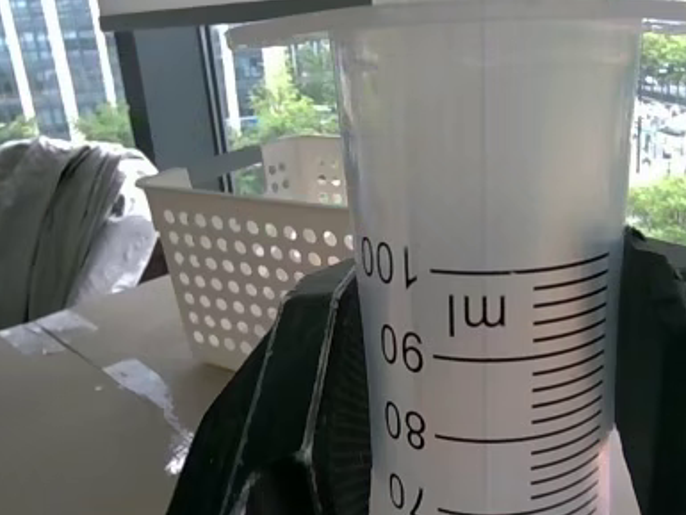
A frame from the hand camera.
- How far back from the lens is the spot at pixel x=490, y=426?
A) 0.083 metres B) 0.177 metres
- A
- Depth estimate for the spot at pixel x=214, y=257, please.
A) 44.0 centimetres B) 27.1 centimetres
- A
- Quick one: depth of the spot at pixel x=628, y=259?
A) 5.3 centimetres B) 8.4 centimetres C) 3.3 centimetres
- B
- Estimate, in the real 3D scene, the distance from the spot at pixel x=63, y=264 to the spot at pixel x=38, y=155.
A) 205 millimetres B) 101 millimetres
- A
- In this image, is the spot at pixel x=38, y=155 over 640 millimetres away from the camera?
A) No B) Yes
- B
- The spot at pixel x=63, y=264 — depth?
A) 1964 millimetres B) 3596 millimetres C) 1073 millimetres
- C
